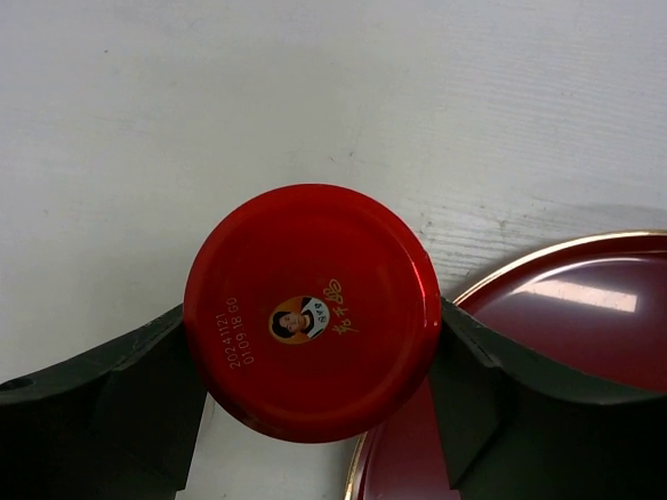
range to point (303, 459) - 9.4 inches
lens-to-point (535, 49) distance - 9.9 inches
measured distance point (288, 66) to point (371, 45) - 1.9 inches
depth at point (371, 45) - 10.1 inches
distance camera to point (414, 494) - 9.1 inches
estimated depth of point (288, 66) - 10.1 inches
